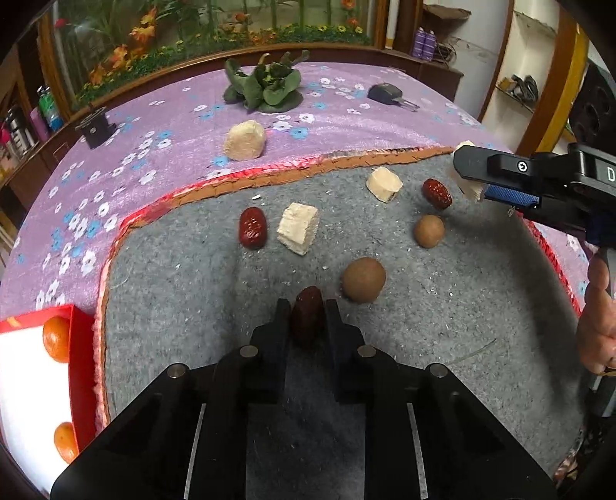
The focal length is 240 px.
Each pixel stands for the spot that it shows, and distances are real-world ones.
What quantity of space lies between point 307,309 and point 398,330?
0.182ft

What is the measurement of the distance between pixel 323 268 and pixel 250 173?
0.338 ft

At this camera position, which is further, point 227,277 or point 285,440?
point 227,277

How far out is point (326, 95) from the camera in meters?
0.328

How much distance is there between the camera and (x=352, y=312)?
0.429ft

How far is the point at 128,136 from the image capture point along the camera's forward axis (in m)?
0.280

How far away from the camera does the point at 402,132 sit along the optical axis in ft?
0.844

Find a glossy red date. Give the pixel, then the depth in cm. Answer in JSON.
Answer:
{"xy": [252, 228], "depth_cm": 14.4}

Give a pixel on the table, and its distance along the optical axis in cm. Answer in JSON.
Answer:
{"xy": [154, 162], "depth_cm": 22.3}

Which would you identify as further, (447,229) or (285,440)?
(447,229)

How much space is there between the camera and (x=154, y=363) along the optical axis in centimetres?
10.6

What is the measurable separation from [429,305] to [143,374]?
18.0cm

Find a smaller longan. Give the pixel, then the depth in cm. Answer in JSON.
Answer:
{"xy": [429, 231], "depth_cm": 14.4}

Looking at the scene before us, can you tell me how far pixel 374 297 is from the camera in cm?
12.4

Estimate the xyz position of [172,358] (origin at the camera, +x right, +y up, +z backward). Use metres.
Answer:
(-0.075, -0.061, -0.110)

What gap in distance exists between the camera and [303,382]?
0.108 metres

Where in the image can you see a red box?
[81, 369]

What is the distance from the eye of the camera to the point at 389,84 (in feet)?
1.046

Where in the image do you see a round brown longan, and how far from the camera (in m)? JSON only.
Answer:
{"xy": [363, 280], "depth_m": 0.119}

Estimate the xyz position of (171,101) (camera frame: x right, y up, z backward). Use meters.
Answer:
(-0.274, 0.309, -0.357)

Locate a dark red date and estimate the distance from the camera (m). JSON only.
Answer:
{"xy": [308, 314], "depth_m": 0.116}

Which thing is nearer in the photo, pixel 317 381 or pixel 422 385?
pixel 422 385

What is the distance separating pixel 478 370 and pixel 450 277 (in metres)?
0.068
